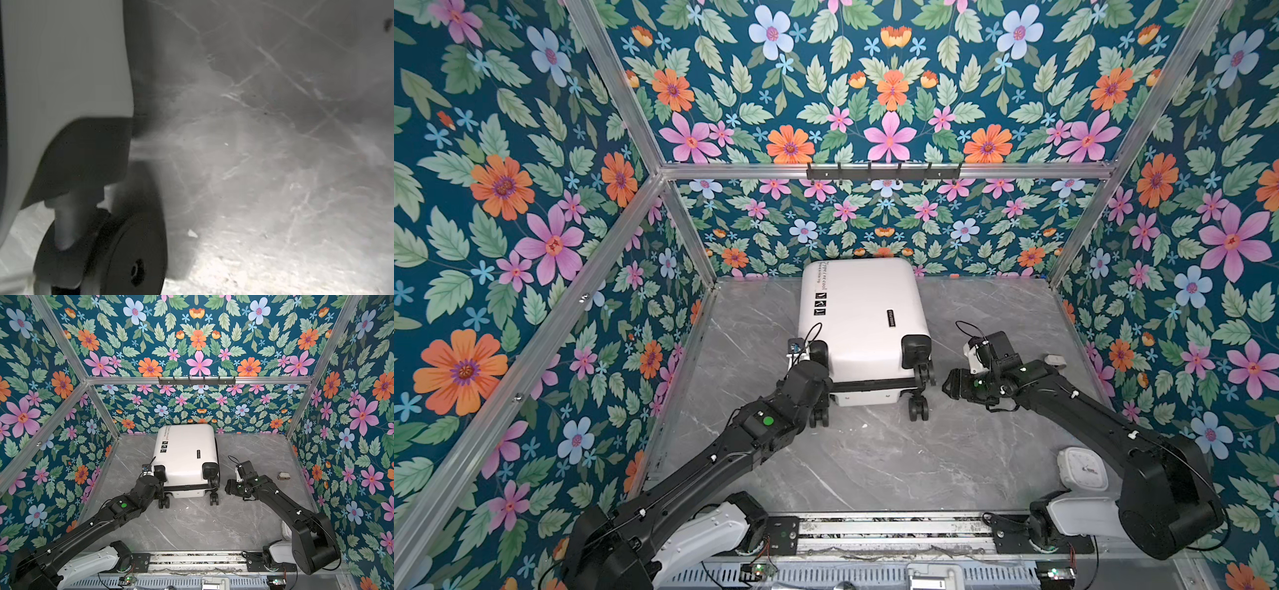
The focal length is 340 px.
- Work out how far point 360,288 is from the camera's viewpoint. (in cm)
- Approximately 16.0 cm.
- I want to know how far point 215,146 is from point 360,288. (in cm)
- Approximately 9.6 cm.
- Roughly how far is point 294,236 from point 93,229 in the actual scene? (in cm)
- Approximately 9.9 cm.
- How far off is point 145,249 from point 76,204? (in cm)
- Approximately 4.3 cm.
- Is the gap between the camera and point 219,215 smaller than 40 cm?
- Yes.
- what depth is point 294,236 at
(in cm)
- Approximately 17.0 cm.
